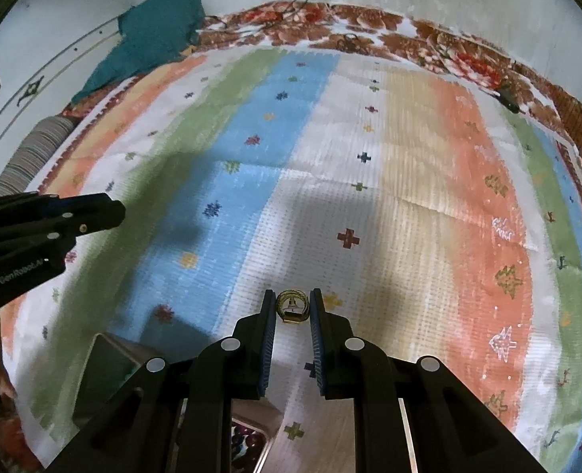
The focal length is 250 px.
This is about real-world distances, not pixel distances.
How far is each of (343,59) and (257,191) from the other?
40.2 cm

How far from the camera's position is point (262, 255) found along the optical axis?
0.713 ft

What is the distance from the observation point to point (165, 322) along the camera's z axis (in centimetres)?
19.5

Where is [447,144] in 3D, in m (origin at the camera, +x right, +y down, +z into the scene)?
(0.219, -0.131, 0.276)

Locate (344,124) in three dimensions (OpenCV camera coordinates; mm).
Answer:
(70, -150, 298)

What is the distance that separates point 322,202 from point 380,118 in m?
0.179

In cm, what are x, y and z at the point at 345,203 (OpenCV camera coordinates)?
(5.3, -3.2, 23.3)

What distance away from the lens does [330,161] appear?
0.265 meters

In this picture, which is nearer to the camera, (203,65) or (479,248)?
(479,248)

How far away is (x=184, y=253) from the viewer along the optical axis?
0.226 metres

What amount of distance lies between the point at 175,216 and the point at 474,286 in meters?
0.319

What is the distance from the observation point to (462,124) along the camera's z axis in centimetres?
30.2

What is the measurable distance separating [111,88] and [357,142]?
76.1 centimetres

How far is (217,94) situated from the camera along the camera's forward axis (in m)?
0.369

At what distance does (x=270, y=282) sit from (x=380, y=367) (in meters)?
0.148

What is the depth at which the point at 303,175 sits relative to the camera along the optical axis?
10.06 inches

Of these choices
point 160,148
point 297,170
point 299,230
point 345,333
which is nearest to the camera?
point 345,333

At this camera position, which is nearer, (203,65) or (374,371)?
(374,371)

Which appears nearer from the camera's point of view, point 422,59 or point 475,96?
point 475,96

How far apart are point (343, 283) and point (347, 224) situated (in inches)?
2.22

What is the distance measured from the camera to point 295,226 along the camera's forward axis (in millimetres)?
228

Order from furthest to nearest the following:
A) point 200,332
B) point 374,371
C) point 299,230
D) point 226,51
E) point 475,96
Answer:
1. point 226,51
2. point 475,96
3. point 299,230
4. point 200,332
5. point 374,371

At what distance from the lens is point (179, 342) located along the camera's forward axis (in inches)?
7.33
